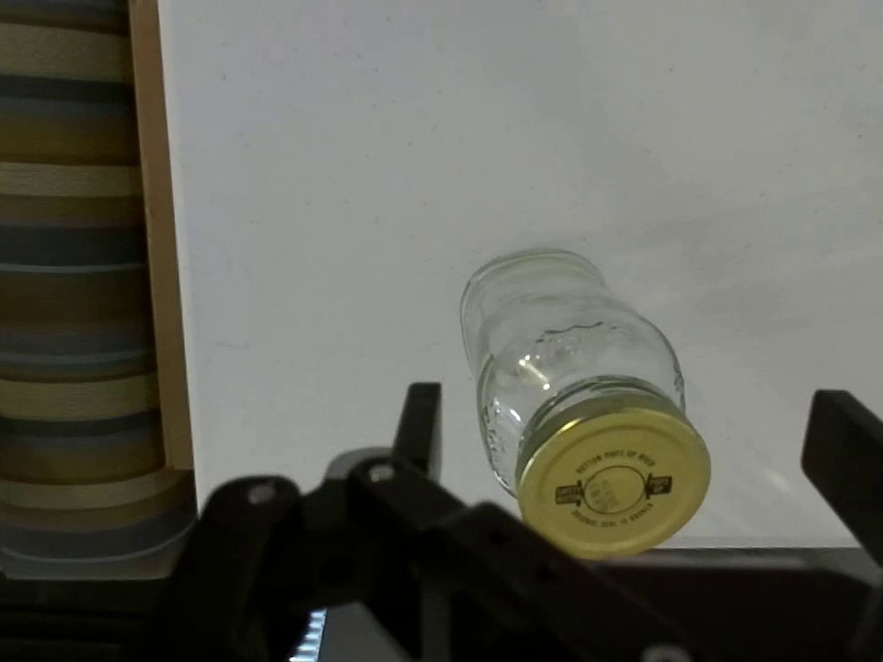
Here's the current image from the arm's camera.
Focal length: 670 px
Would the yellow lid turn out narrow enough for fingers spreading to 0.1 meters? yes
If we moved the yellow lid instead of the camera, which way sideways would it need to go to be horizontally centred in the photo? left
